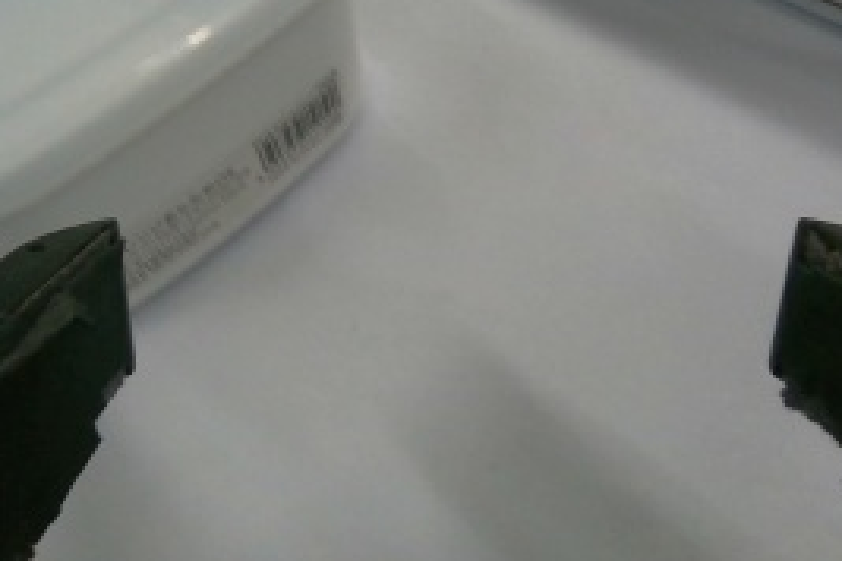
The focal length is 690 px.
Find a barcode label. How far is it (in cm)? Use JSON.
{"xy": [282, 146], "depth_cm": 16.5}
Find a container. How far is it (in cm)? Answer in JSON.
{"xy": [99, 99], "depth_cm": 11.9}
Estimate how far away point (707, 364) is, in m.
0.146
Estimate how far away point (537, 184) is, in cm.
17.3
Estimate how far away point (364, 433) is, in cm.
14.4
